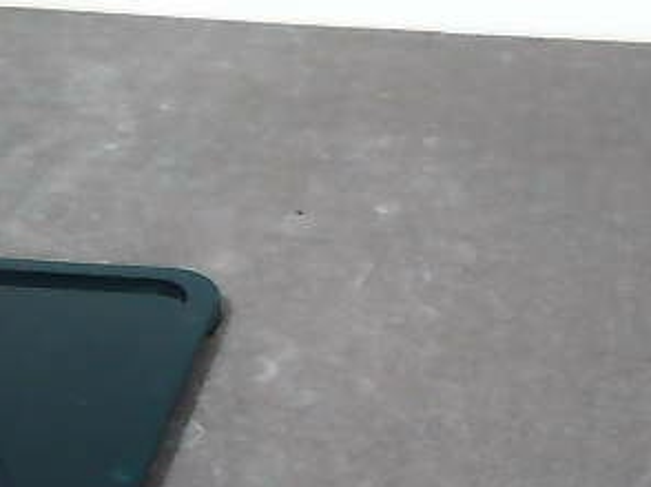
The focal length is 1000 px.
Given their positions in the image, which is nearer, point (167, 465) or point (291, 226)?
point (167, 465)

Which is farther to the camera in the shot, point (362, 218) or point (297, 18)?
point (297, 18)

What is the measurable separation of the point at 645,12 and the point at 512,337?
0.378m

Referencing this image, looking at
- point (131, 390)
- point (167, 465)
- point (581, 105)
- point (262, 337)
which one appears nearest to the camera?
point (167, 465)

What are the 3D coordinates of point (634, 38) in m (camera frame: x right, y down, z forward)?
(0.205, -0.135, 0.674)

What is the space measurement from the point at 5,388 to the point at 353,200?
0.192 meters

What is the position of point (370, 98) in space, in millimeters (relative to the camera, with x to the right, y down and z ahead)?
(26, -83, 583)

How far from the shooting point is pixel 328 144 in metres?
0.524

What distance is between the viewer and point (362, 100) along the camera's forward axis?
58.0cm

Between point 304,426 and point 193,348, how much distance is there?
0.177 ft

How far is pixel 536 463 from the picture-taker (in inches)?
12.05

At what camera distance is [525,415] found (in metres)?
0.328

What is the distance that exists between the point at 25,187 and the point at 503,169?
0.230 meters

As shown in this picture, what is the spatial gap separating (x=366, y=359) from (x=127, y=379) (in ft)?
0.275

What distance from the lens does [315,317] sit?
14.96 inches

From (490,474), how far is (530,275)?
12.6 centimetres

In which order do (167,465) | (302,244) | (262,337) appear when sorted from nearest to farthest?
(167,465) < (262,337) < (302,244)

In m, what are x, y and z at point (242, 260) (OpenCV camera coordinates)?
(-0.035, 0.007, 0.418)

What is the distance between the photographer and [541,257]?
1.382ft

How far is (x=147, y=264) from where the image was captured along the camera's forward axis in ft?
1.356

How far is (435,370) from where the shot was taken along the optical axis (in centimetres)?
34.9

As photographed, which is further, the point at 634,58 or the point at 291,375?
the point at 634,58

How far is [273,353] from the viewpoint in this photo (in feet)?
1.177
